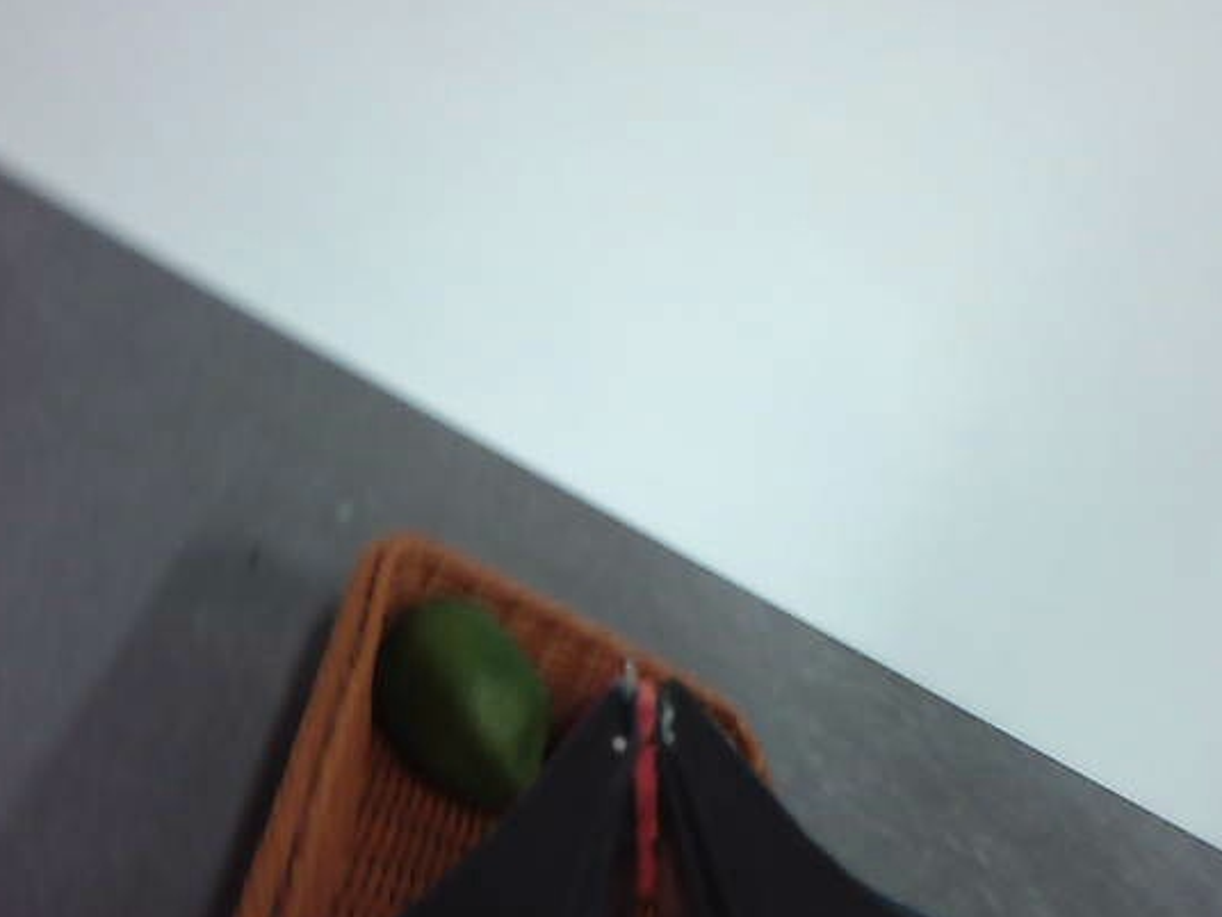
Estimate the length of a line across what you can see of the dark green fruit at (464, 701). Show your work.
Physical size ≈ 6.0 cm
Opposite edges: (399, 759), (522, 650)
Size in the image = sqrt((522 - 399)^2 + (759 - 650)^2) = 164 px
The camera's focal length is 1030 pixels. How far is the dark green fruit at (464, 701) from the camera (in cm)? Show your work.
Distance = focal length * physical size / size in the image = 1030 * 6.0 / 164 = 37.7 cm
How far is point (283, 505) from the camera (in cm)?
52.7
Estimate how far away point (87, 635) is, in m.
0.372
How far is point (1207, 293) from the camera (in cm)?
77.9
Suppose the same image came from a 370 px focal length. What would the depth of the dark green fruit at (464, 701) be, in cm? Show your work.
Distance = focal length * physical size / size in the image = 370 * 6.0 / 164 = 13.5 cm
